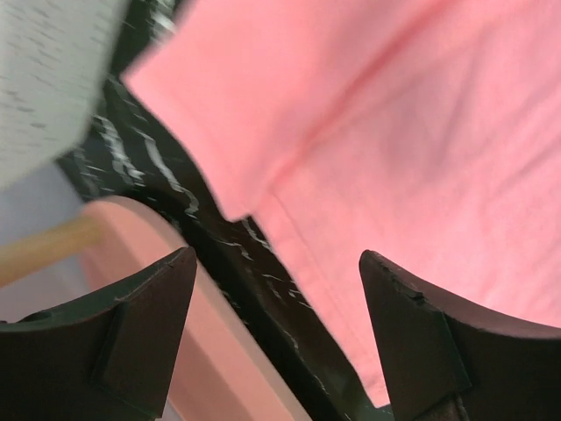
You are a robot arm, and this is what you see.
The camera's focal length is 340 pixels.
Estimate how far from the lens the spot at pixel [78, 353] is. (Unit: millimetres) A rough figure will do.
The depth of the spot at pixel [78, 353] is 64 millimetres.

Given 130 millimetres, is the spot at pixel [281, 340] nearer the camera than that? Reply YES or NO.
NO

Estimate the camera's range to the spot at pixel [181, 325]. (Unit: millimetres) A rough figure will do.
Looking through the camera, the spot at pixel [181, 325] is about 129 millimetres away.

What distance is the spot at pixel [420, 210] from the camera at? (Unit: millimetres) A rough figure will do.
Looking through the camera, the spot at pixel [420, 210] is about 194 millimetres away.

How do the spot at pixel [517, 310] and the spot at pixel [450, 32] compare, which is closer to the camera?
Of the spot at pixel [517, 310] and the spot at pixel [450, 32], the shallower in depth is the spot at pixel [450, 32].

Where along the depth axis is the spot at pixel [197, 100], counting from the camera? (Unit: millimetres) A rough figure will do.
From the lens, the spot at pixel [197, 100] is about 239 millimetres away.

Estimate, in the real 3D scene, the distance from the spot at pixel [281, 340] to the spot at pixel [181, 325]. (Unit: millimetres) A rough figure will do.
As the crow flies, the spot at pixel [281, 340] to the spot at pixel [181, 325] is 185 millimetres.

